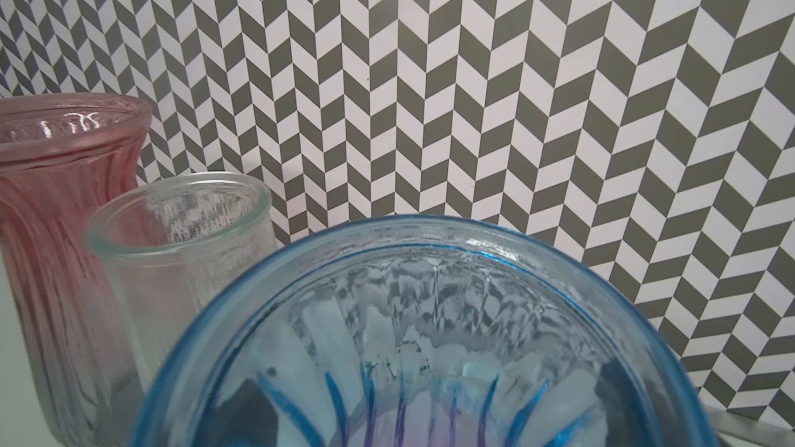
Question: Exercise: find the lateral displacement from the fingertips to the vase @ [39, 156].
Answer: I'd say 16.4 centimetres left.

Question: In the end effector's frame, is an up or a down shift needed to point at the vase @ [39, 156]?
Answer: Go up.

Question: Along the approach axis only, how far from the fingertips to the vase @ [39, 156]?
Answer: 8.4 centimetres ahead.

